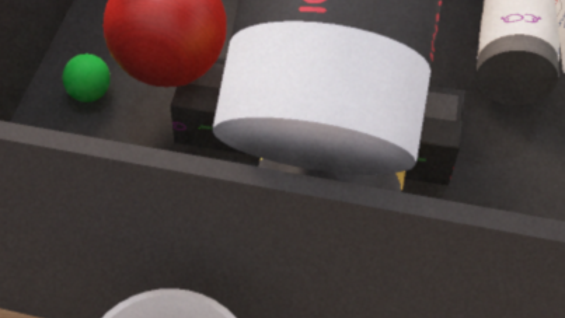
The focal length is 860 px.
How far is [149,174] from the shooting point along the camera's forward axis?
0.35m

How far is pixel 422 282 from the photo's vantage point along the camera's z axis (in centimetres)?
37.3

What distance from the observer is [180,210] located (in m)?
0.37

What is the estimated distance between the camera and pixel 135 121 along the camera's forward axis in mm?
585

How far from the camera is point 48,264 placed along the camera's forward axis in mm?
436

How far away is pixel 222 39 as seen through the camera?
20.77 inches

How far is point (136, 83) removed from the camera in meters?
0.61
